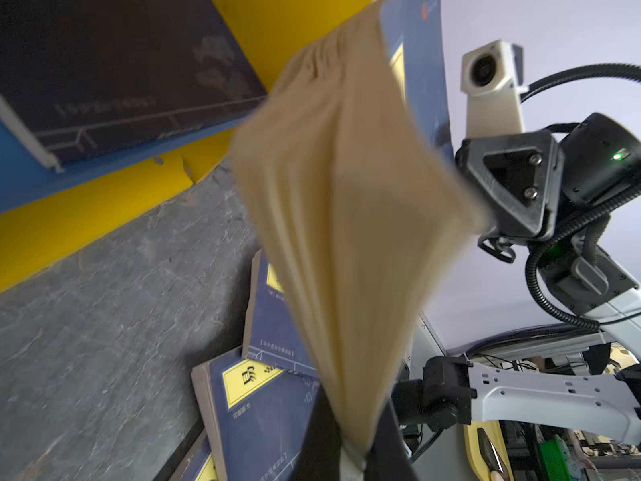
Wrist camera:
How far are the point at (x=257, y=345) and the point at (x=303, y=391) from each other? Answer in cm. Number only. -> 8.5
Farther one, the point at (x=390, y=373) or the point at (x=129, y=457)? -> point at (x=129, y=457)
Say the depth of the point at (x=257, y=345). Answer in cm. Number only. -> 29.4
